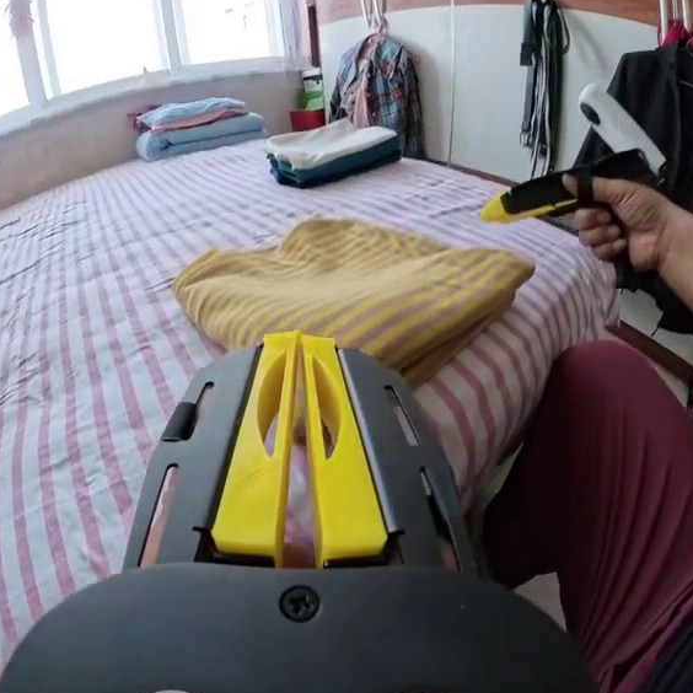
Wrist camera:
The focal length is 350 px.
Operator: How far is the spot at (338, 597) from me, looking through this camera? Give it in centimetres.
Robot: 4.9cm.
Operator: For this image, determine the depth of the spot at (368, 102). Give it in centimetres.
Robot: 156.7cm.
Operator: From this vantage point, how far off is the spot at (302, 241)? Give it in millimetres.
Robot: 526mm.
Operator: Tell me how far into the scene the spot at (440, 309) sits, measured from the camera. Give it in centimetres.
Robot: 34.5cm.
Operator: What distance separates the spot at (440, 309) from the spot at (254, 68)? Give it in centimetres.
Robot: 265.7cm.
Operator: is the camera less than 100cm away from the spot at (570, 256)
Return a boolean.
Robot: True
